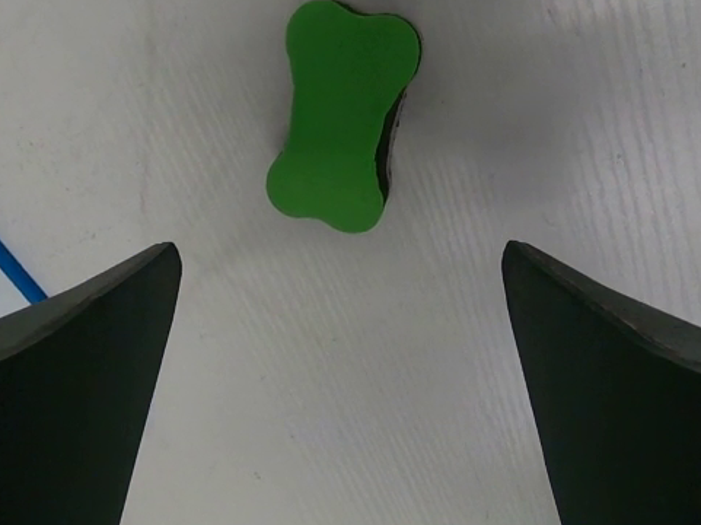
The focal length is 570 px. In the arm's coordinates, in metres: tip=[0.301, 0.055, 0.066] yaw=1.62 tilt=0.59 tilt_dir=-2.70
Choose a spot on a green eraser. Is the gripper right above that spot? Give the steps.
Green eraser: pixel (353, 61)
Spot straight below the gripper: (370, 207)
Offset right in the image ≈ -0.005 m
Offset up in the image ≈ 0.047 m
Image right, in the arm's axes = (cos(yaw), sin(yaw)) = (cos(1.62), sin(1.62)) = (-0.049, 0.999)
Image up, in the arm's axes = (-sin(yaw), cos(yaw)) = (-0.999, -0.049)
Move = offset right · image right + offset up · image up = -0.005 · (-0.049, 0.999) + 0.047 · (-0.999, -0.049) = (-0.047, -0.007) m
Goal = tip + move = (0.301, 0.055) + (-0.047, -0.007) = (0.254, 0.048) m
Length of the move = √((-0.047)² + (-0.007)²) = 0.048 m
Lined up (within 0.02 m)? 0.048 ≥ 0.02, so no
